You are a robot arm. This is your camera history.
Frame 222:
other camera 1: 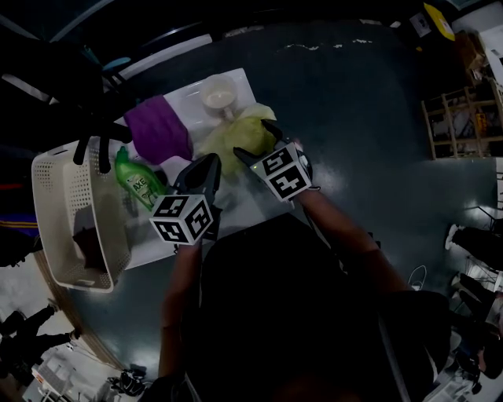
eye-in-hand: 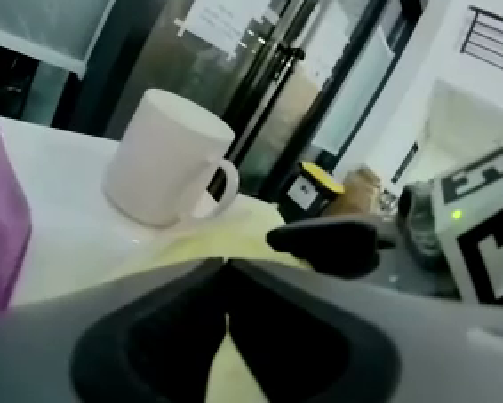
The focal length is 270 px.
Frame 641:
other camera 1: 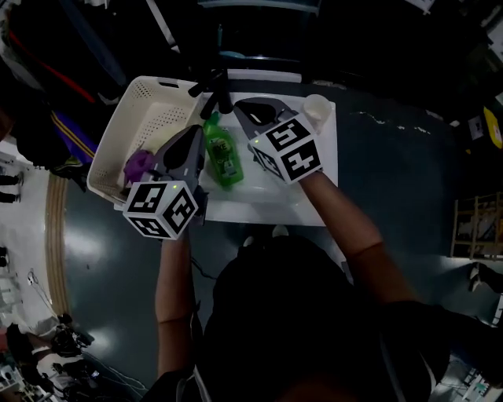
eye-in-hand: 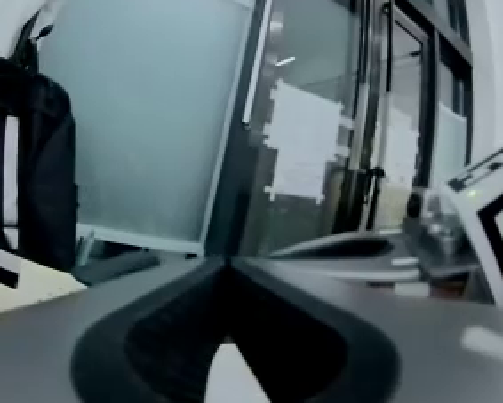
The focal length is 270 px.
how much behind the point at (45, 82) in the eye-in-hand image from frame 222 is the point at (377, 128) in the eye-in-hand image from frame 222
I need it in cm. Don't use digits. One hundred seventy-seven centimetres
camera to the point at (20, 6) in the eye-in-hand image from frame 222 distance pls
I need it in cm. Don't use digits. Fifty centimetres
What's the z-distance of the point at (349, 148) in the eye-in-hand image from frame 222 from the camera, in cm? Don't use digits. Two hundred seventy-six centimetres
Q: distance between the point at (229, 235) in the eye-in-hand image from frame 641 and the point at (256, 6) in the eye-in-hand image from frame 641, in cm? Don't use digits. One hundred nine centimetres
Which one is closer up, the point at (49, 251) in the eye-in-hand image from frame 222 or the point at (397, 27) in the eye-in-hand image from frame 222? The point at (49, 251) in the eye-in-hand image from frame 222
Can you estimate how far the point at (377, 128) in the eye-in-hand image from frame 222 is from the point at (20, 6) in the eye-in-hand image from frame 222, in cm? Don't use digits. Two hundred ninety-three centimetres
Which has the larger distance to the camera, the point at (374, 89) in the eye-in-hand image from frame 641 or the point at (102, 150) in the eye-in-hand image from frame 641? The point at (374, 89) in the eye-in-hand image from frame 641
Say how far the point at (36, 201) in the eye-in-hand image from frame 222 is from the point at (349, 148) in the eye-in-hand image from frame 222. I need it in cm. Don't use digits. Two hundred ninety-two centimetres
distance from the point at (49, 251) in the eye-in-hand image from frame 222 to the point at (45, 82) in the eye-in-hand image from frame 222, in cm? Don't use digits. One hundred ten centimetres
